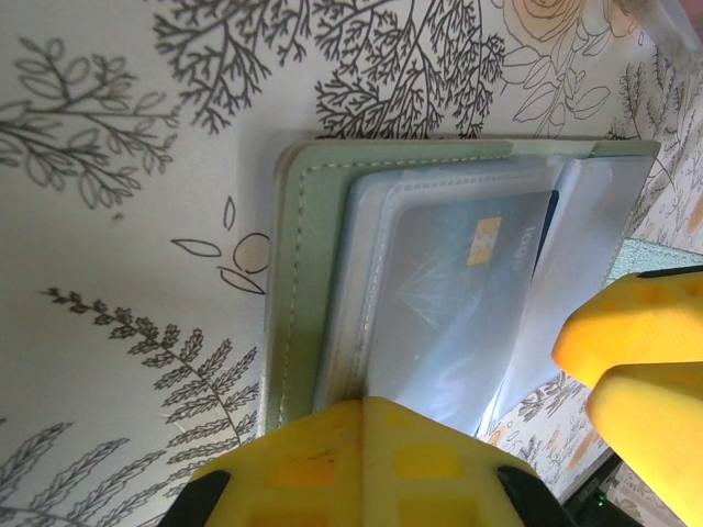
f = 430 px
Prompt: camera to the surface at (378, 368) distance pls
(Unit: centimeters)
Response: Roughly 9.4 cm

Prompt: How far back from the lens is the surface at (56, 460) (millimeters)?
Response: Roughly 62 mm

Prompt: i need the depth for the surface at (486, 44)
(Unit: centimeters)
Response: Roughly 8.6 cm

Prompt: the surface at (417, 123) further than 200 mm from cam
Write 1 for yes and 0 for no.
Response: 0

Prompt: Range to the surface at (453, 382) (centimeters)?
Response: Roughly 12.1 cm

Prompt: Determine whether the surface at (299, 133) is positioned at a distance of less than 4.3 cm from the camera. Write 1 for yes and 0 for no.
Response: 0

